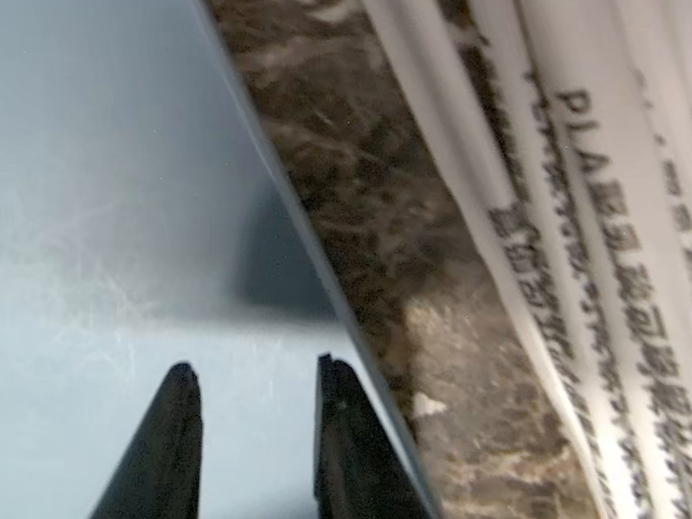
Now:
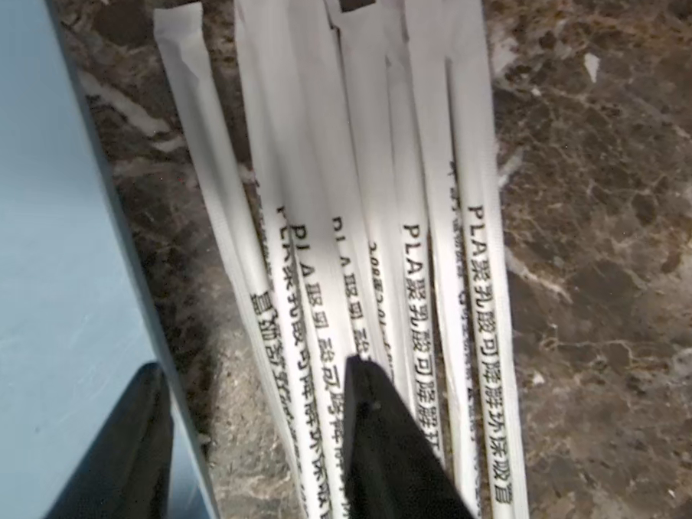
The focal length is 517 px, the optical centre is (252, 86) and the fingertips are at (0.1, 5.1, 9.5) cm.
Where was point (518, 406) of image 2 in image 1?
out of view
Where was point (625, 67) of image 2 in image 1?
out of view
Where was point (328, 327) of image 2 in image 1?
[639, 247]
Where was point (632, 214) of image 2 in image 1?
out of view
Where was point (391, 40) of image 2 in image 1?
out of view
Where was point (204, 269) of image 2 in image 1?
[411, 181]
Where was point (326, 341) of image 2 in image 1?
[636, 269]
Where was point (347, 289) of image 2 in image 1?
[666, 186]
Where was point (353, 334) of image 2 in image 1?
[682, 254]
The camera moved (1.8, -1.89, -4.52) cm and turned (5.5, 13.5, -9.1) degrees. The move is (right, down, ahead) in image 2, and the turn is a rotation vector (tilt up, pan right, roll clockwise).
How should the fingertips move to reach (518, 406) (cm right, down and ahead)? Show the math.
Same point in image 1: out of view, so can't triangulate
Depth by eye ≈ 16.8 cm
Right of the camera ≈ 8.7 cm
Down from the camera ≈ 9.7 cm
From the fingertips = (right, down, depth) - fingertips = (8.7, 9.7, 16.8) - (0.1, 5.1, 9.5) = (8.6, 4.6, 7.3) cm
Would the fingertips close on that exact spot? no
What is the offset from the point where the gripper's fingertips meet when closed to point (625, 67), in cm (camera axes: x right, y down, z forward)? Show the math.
Same point in image 1: out of view, so can't triangulate
Depth by eye ≈ 16.5 cm
Right of the camera = (x - centre x) · depth / focal length = (625 - 252) · 16.5 / 517 = 11.9 cm
Down from the camera = (y - centre y) · depth / focal length = (67 - 86) · 16.5 / 517 = -0.6 cm
From the fingertips = (right, down, depth) - fingertips = (11.9, -0.6, 16.5) - (0.1, 5.1, 9.5) = (11.8, -5.7, 7.0) cm
Would the fingertips close on that exact spot? no
